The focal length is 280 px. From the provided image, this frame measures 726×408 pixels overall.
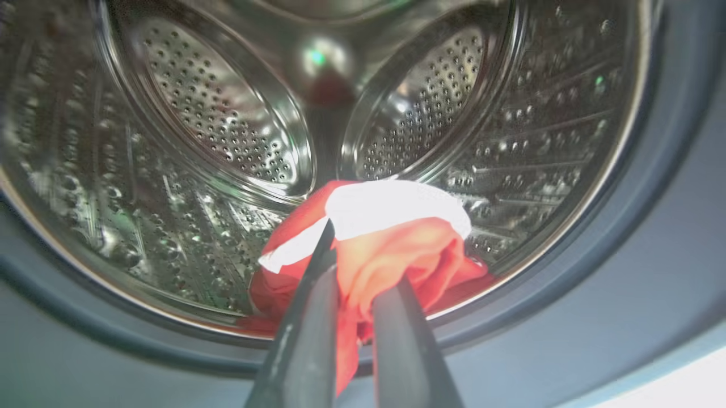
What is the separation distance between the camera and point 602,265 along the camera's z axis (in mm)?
170

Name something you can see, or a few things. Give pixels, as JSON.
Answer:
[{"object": "clothes", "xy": [408, 249]}]

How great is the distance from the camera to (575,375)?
166 millimetres

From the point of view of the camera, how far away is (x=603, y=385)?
0.15m

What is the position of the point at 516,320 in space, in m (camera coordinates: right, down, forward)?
(0.117, 0.093, 0.207)

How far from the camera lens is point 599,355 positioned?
15.9 cm

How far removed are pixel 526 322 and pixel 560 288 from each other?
1.36 inches

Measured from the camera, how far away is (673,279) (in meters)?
0.13

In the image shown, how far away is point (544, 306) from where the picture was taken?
19.7 cm

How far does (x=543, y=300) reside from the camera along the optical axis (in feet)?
0.65

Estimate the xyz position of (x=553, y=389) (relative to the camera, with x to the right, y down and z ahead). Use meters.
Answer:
(0.123, 0.122, 0.172)

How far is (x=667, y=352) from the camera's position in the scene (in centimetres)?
12.9
